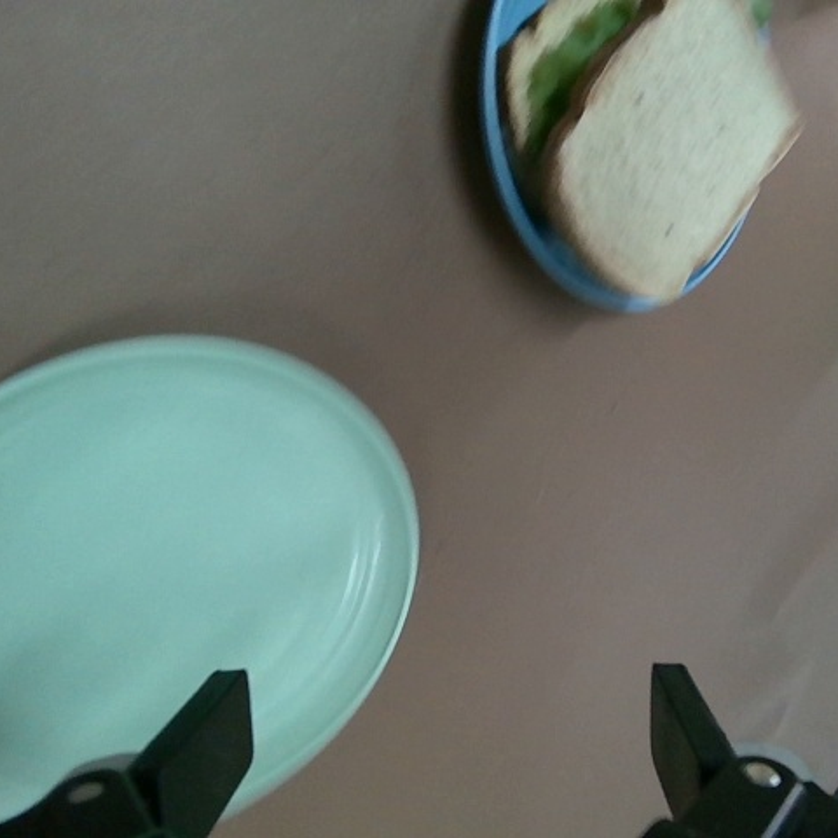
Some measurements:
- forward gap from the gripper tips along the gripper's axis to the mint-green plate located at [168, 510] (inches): 4.1
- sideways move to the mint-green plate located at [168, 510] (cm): 12.0 left
